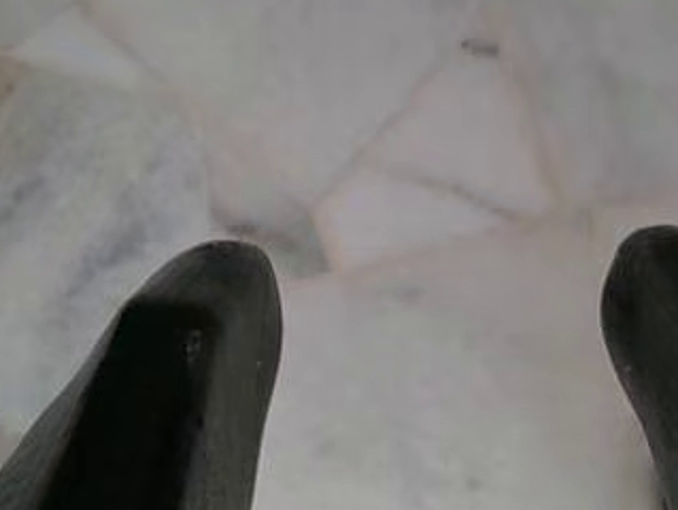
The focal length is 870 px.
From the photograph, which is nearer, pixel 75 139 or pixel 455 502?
pixel 455 502

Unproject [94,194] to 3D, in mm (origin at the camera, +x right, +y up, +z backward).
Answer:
(-231, 57, -829)

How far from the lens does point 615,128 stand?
71.4 cm

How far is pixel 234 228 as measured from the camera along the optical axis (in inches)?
30.84

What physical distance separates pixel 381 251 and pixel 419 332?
7.7 cm

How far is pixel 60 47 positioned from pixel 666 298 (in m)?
0.865

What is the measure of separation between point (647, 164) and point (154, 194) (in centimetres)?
44.1

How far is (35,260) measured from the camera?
83.5cm

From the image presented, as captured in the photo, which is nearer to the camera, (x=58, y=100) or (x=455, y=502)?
(x=455, y=502)

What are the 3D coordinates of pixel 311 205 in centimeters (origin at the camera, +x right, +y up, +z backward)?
(-2.4, 4.4, -76.8)

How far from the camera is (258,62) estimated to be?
2.658 feet

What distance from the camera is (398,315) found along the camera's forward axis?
2.395ft

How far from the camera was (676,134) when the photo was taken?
2.300 ft

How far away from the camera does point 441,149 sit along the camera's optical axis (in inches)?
29.39

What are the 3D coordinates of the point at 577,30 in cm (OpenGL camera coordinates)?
(21.1, 19.8, -74.6)

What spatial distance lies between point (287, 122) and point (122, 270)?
0.205m

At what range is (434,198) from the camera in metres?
0.739

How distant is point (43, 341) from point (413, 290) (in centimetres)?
35.1

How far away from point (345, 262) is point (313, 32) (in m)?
0.222

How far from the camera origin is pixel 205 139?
809 millimetres
